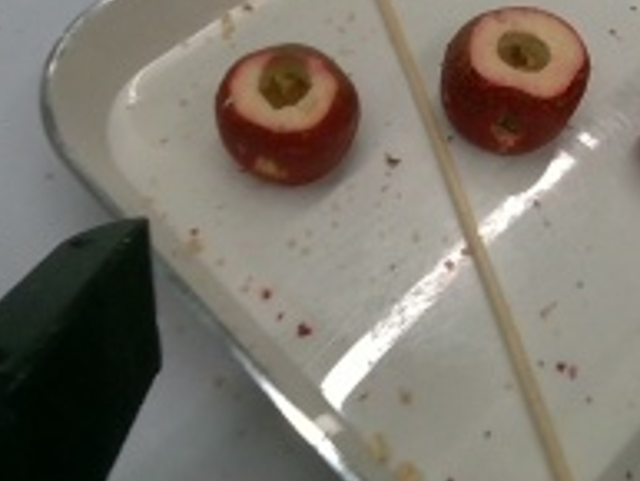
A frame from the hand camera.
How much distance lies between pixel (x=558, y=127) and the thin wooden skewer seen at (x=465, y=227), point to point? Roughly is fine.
~1 inch
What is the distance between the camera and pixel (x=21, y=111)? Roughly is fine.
~7 inches
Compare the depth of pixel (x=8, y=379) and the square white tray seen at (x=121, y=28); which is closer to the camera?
pixel (x=8, y=379)
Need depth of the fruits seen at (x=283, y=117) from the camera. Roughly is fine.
~5 inches
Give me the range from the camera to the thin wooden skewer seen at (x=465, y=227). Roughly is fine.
~6 inches
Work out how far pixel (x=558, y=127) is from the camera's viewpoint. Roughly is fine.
~6 inches
